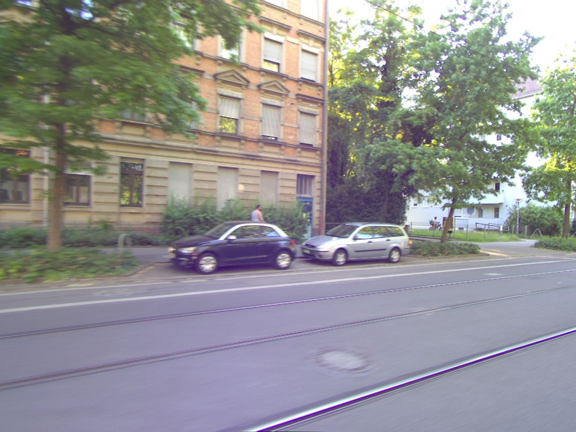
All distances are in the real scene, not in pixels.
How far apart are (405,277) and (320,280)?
7.74 ft

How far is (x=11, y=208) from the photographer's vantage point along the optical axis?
42.2 feet

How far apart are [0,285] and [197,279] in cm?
403

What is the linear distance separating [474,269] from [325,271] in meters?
4.69

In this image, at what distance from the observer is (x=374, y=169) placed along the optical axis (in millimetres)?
22049

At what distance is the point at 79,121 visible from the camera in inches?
354

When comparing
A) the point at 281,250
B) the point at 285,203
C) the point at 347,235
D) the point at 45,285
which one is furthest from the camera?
the point at 285,203

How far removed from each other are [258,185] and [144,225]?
5961 millimetres

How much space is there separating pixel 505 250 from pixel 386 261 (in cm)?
976

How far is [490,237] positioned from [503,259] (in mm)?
14336

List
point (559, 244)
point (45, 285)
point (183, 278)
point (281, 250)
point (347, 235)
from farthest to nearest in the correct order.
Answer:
point (559, 244)
point (347, 235)
point (281, 250)
point (183, 278)
point (45, 285)

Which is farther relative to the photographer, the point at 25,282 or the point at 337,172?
the point at 337,172

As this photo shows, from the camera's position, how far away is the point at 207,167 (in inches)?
656

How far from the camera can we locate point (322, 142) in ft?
66.9

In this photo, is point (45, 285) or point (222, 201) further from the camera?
point (222, 201)

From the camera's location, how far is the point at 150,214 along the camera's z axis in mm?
15327

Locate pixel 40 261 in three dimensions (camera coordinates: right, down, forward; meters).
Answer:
(-5.83, 1.03, 8.23)

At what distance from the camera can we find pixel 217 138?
55.3 ft

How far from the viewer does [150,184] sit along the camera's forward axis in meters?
15.4

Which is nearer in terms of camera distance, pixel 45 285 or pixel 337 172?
pixel 45 285

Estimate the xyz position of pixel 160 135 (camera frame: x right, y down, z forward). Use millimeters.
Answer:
(-5628, -3403, 15520)

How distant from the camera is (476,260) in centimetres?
1376

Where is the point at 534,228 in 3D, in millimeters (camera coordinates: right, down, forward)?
(22541, 1058, 32821)
